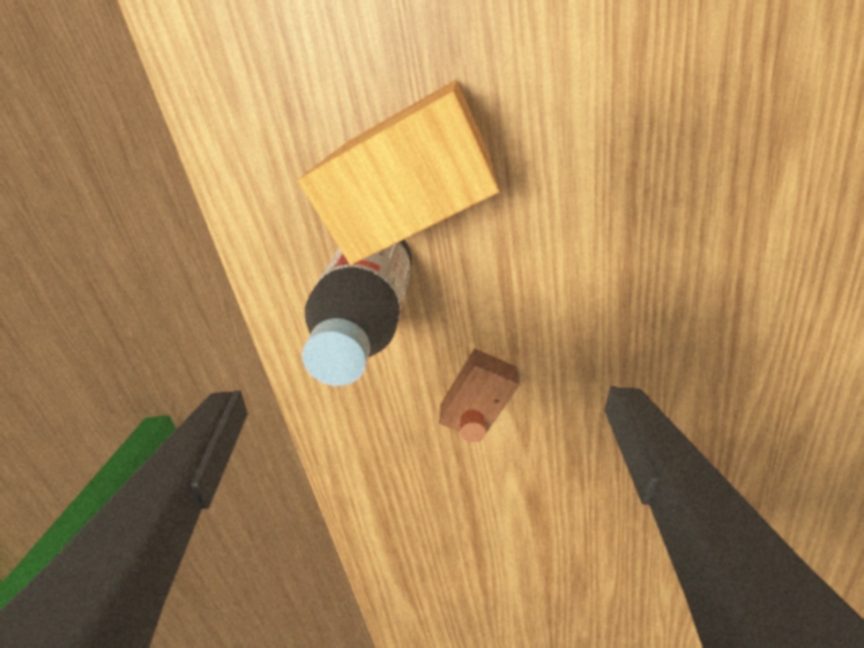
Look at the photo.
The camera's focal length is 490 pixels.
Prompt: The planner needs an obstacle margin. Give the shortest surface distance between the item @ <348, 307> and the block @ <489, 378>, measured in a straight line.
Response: 3.0 inches

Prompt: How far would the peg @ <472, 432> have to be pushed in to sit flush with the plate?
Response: 0.6 inches

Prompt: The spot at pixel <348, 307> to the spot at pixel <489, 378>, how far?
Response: 6.0 inches

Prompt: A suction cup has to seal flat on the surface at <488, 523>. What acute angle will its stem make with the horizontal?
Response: 90°

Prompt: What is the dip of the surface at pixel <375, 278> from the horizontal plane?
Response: 89°

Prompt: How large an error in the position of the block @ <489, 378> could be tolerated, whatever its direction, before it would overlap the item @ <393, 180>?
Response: 5.0 inches

